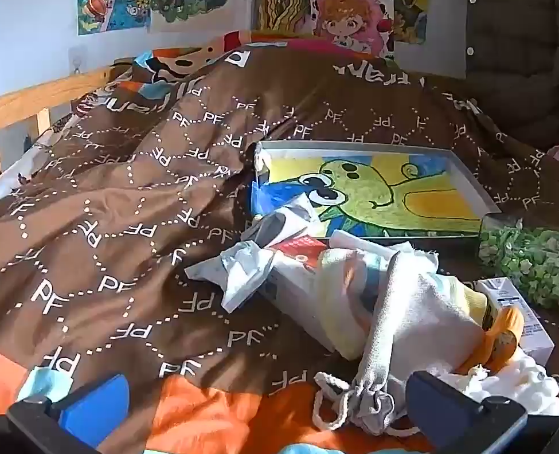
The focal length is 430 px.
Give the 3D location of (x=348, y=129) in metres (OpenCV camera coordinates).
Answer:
(0.130, -0.185, 0.788)

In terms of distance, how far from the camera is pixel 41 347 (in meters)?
0.278

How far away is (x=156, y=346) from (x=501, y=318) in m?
0.297

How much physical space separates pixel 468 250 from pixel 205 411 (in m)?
0.413

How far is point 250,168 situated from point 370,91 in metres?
0.347

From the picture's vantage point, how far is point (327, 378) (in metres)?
0.303

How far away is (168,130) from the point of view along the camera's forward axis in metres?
0.630

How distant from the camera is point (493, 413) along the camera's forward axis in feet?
0.270

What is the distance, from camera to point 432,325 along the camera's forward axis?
347 mm

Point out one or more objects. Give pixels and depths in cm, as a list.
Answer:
- grey drawstring pouch (410, 318): 34.9 cm
- brown quilt (102, 233): 43.1 cm
- white fluffy cloth (519, 386): 26.6 cm

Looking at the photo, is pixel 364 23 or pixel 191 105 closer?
pixel 191 105

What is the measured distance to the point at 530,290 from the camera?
0.445 meters

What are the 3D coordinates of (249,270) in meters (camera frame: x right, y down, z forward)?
(-0.029, 0.041, 0.410)

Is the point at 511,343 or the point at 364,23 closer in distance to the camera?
the point at 511,343

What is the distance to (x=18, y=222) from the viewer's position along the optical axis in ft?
1.167

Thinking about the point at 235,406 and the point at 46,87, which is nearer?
the point at 235,406

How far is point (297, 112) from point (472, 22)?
57.1 centimetres

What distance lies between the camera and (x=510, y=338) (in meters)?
0.307
